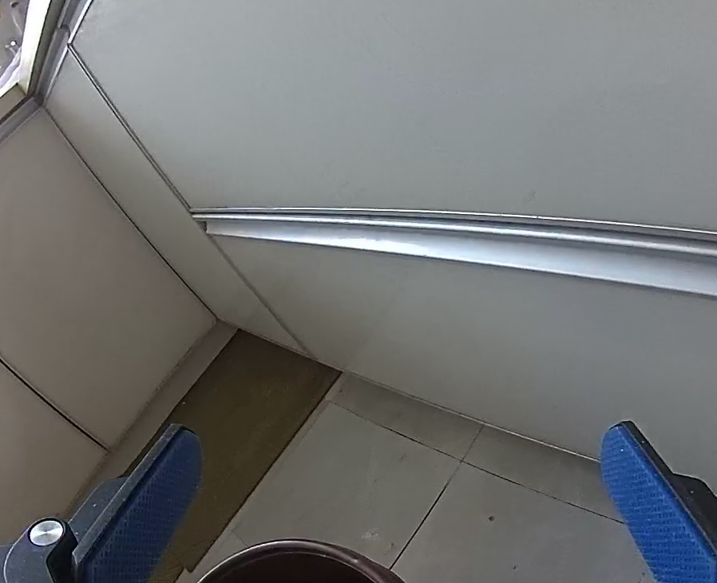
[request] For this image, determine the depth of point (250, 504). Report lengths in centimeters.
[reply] 78.0 cm
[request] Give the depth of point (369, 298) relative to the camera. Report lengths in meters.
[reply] 0.492 m
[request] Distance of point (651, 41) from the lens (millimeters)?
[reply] 146 mm
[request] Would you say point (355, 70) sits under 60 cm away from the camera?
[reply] yes
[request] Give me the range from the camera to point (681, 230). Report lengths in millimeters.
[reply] 199 mm
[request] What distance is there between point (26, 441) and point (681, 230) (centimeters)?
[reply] 111.8 cm
